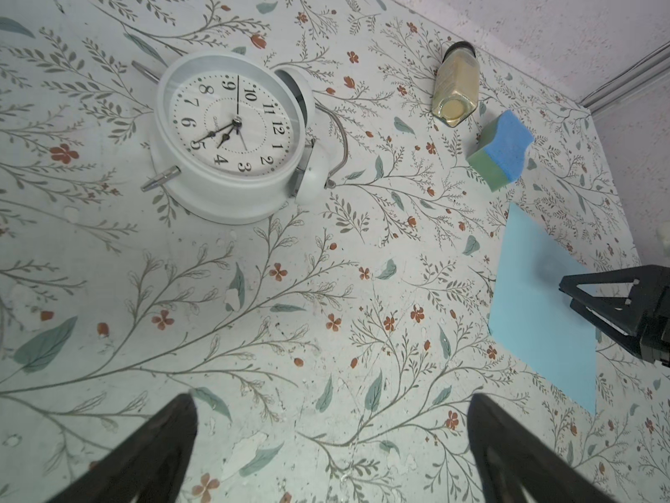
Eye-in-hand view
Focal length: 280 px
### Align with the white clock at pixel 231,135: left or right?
left

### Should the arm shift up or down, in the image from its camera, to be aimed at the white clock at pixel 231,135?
up

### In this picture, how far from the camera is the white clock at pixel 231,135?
20.3cm

